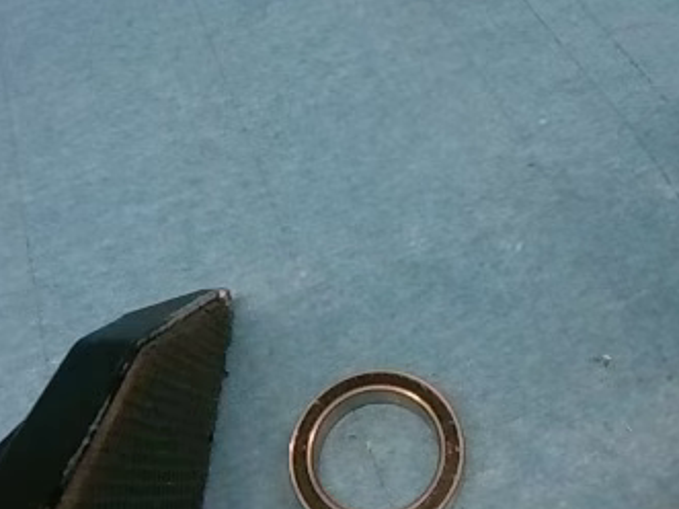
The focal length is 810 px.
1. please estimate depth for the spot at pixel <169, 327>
approx. 89 mm
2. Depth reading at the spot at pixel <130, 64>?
approx. 146 mm
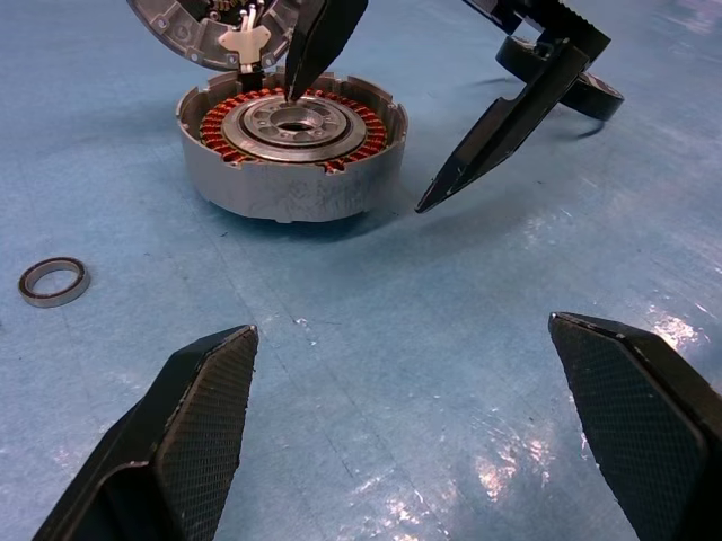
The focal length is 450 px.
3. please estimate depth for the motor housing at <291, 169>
approx. 156 mm
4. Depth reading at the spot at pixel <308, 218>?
approx. 171 mm
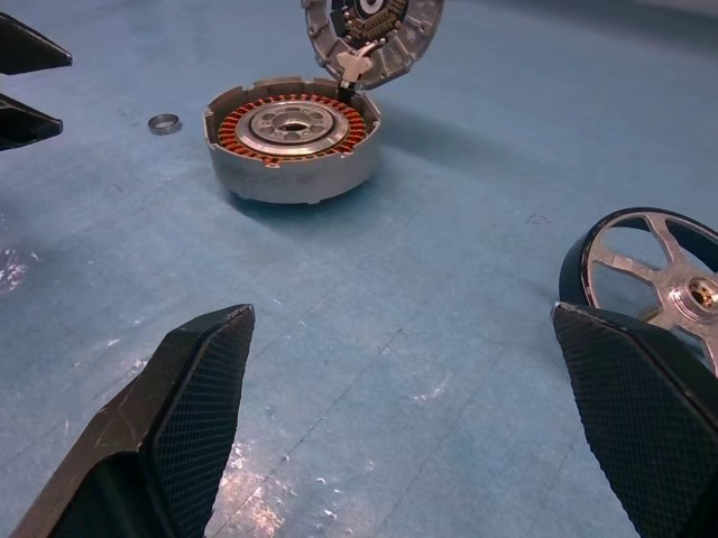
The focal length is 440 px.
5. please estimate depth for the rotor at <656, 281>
approx. 164 mm
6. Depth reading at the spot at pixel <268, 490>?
approx. 140 mm
